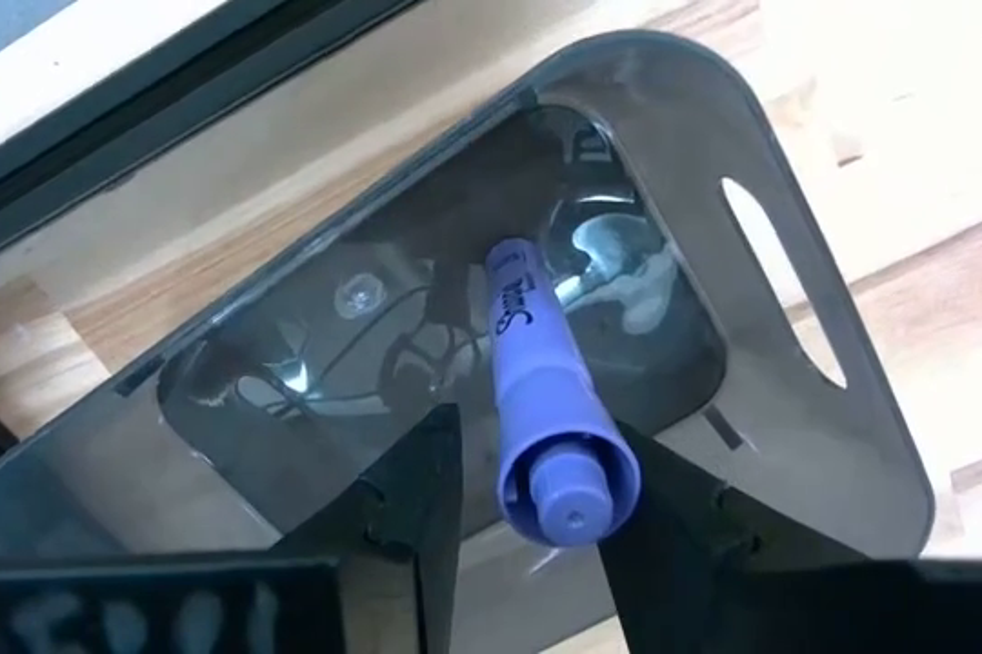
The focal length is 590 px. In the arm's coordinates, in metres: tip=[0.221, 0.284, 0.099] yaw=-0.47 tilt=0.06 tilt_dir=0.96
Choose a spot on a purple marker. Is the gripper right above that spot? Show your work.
Purple marker: pixel (524, 346)
Going straight down, the gripper lands at: (530, 434)
Offset right in the picture ≈ -0.002 m
Offset up in the picture ≈ 0.017 m
Picture right, in the arm's axes = (cos(yaw), sin(yaw)) = (cos(-0.47), sin(-0.47)) = (0.892, -0.453)
Picture up, in the arm's axes = (-sin(yaw), cos(yaw)) = (0.453, 0.892)
Move = offset right · picture right + offset up · picture up = -0.002 · (0.892, -0.453) + 0.017 · (0.453, 0.892) = (0.006, 0.016) m
New position = tip + move = (0.221, 0.284) + (0.006, 0.016) = (0.227, 0.300) m
Distance to move = √(0.006² + 0.016²) = 0.017 m
Lined up (within 0.02 m)? 0.017 < 0.02, so yes
